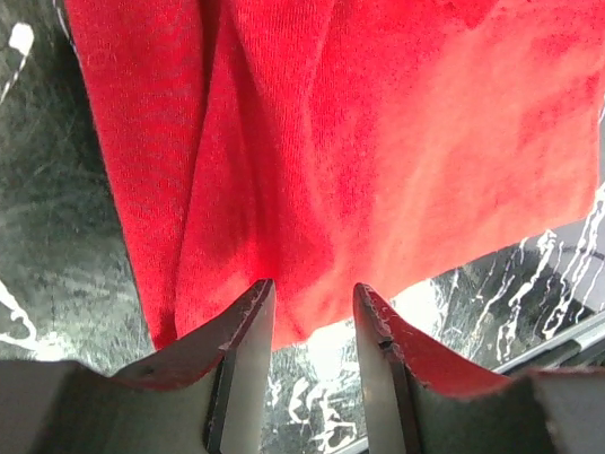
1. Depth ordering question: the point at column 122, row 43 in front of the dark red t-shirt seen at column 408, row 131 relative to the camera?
yes
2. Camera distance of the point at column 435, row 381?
roughly 0.067m
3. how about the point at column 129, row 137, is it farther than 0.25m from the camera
no
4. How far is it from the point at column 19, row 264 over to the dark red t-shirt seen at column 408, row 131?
roughly 0.134m
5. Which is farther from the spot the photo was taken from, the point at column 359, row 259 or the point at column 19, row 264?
the point at column 359, row 259
